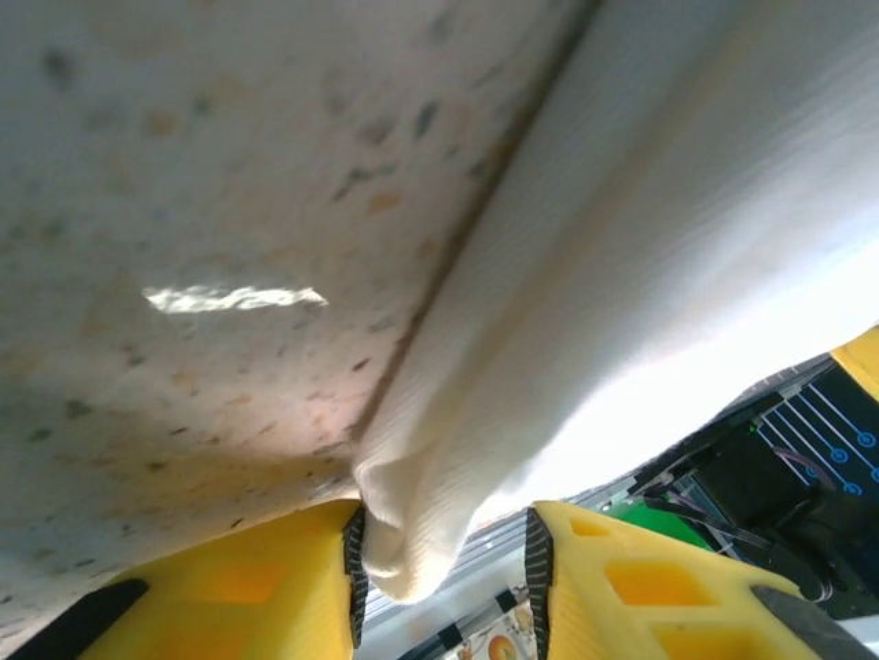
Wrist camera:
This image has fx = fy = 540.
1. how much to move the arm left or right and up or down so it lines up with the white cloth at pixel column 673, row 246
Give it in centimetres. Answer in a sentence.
Move 2.3 centimeters right and 5.6 centimeters up to align with the white cloth at pixel column 673, row 246.
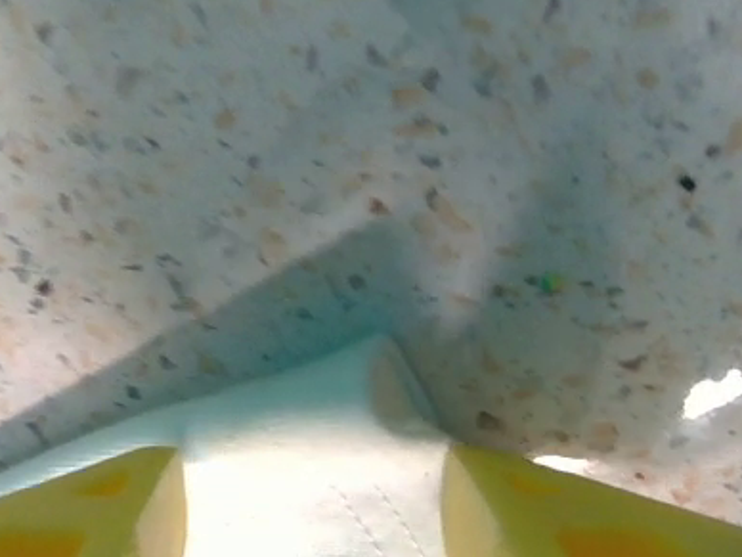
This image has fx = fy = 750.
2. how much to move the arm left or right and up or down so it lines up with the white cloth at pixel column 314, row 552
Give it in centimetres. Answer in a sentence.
Move 0.0 centimeters right and 1.8 centimeters down to align with the white cloth at pixel column 314, row 552.
